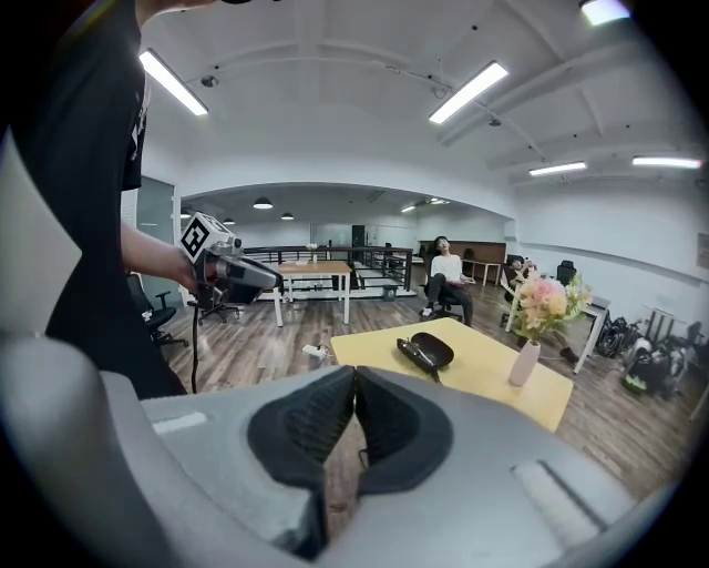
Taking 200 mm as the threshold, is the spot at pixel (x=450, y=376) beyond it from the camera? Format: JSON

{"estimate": true}

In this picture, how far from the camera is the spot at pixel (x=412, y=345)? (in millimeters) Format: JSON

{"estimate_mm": 519}

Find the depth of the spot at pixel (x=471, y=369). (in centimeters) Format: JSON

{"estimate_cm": 42.2}

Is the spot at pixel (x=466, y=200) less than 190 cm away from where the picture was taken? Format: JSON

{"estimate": false}

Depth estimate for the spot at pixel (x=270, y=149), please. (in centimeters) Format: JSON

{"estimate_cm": 238.9}

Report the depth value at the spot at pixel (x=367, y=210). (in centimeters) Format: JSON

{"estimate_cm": 531.4}

